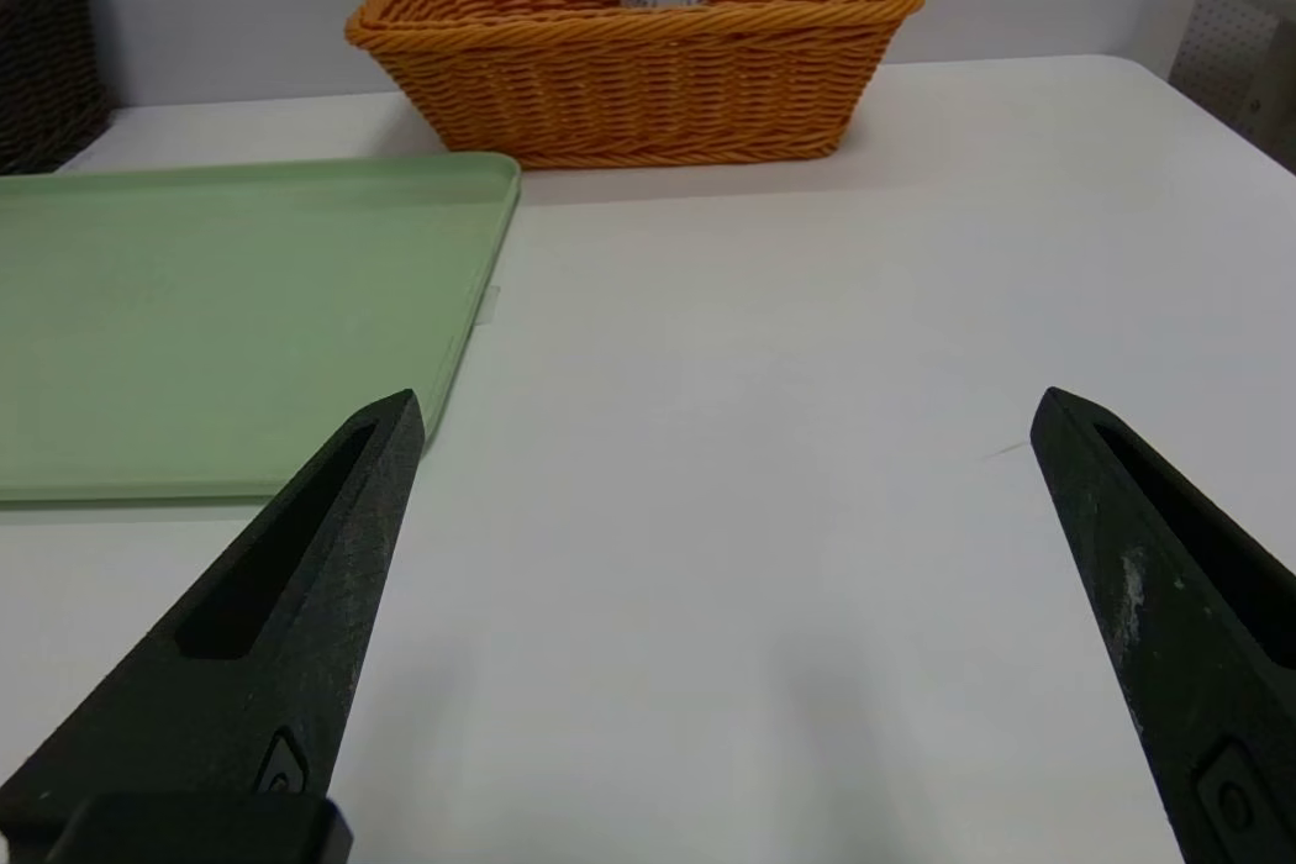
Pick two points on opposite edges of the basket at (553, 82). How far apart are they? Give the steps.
Real size ≈ 24.4 cm
Opposite edges: (399, 83), (865, 83)
Size in the image = 865 - 399 = 466 px
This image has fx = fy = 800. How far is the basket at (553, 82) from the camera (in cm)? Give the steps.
Distance from the camera = focal length × real size / size in the image = 800 × 24.4 / 466 = 41.9 cm
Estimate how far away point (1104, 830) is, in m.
0.18
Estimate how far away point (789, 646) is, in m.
0.22
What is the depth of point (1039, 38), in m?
0.57
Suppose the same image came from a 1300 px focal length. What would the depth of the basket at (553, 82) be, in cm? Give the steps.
Distance from the camera = focal length × real size / size in the image = 1300 × 24.4 / 466 = 68.1 cm
